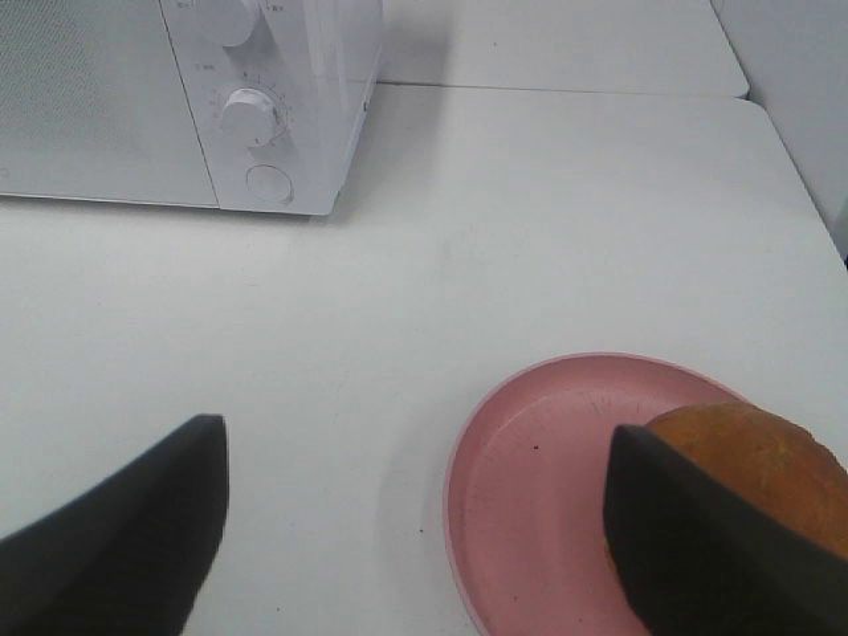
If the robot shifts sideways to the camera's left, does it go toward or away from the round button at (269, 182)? toward
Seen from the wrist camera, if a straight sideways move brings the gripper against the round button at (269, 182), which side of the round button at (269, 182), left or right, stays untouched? left
